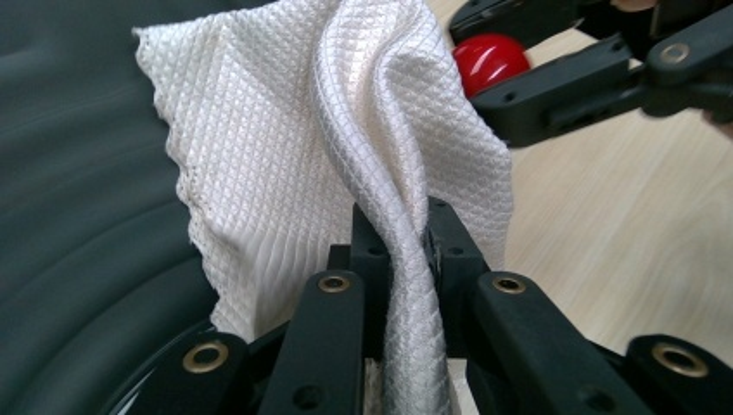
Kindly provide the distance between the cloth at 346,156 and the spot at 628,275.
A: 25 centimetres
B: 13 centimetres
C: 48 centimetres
A
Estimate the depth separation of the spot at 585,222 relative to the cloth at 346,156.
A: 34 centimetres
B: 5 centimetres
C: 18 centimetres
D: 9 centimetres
C
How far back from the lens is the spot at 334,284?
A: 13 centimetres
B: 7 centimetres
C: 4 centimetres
B
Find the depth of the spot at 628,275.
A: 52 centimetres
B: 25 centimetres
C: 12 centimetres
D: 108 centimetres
B
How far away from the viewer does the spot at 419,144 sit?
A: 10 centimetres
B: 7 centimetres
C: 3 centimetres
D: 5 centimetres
A
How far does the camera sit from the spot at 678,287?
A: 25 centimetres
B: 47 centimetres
A
